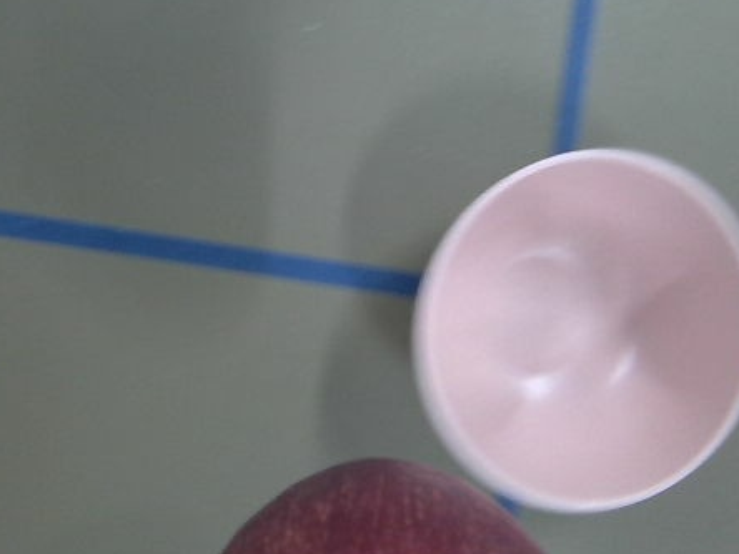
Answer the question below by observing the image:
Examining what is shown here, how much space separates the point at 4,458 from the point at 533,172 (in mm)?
229

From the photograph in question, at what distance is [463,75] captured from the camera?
315mm

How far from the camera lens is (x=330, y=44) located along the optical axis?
1.009ft

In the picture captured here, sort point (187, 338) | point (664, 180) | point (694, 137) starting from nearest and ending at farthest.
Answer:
point (664, 180)
point (187, 338)
point (694, 137)

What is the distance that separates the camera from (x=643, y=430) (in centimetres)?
30.1

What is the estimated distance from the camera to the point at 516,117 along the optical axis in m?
0.318

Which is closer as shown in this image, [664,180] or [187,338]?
[664,180]

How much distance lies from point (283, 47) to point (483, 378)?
0.505 feet

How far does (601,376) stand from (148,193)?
0.193 metres

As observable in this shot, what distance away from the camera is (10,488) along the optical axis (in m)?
0.300

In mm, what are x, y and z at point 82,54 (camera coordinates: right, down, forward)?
(-114, -88, 296)

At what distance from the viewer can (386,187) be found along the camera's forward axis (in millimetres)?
313

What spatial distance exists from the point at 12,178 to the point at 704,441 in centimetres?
27.9

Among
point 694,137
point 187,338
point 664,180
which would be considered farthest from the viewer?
point 694,137

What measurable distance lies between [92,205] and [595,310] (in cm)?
20.4

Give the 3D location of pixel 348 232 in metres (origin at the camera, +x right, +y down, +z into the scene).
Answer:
(-0.008, -0.018, 0.312)

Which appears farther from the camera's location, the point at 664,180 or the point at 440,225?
the point at 440,225

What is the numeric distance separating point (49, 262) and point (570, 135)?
216 millimetres

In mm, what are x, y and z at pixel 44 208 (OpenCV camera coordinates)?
(-128, -27, 297)

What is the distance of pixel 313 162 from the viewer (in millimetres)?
309

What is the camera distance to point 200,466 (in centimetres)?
30.8

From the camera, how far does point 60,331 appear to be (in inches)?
11.79
